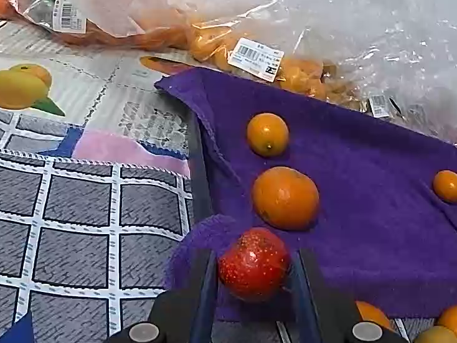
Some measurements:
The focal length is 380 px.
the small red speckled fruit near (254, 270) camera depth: 11.6 centimeters
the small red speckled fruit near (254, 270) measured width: 2.4 centimeters
